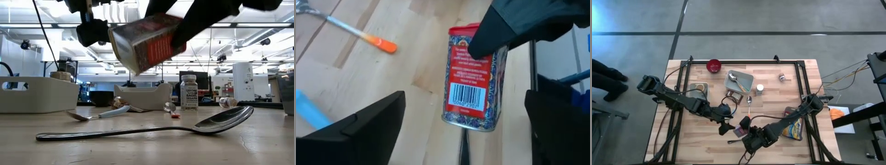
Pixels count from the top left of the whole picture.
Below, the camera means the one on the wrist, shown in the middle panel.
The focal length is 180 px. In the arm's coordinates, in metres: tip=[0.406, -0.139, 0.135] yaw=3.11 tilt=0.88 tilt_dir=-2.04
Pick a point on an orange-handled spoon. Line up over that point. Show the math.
Orange-handled spoon: pixel (330, 19)
Where the gripper would land: (404, 123)
Error right in the image ≈ -0.111 m
Error up in the image ≈ 0.124 m
Image right, in the arm's axes = (cos(yaw), sin(yaw)) = (cos(3.11), sin(3.11)) = (-1.000, 0.032)
Image up, in the arm's axes = (-sin(yaw), cos(yaw)) = (-0.032, -1.000)
Move = error right · image right + error up · image up = -0.111 · (-1.000, 0.032) + 0.124 · (-0.032, -1.000) = (0.107, -0.128) m
Target = tip + move = (0.406, -0.139) + (0.107, -0.128) = (0.513, -0.267) m
Distance to move = √(0.107² + (-0.128)²) = 0.167 m
Lined up already (within 0.02 m)? 0.167 ≥ 0.02, so no
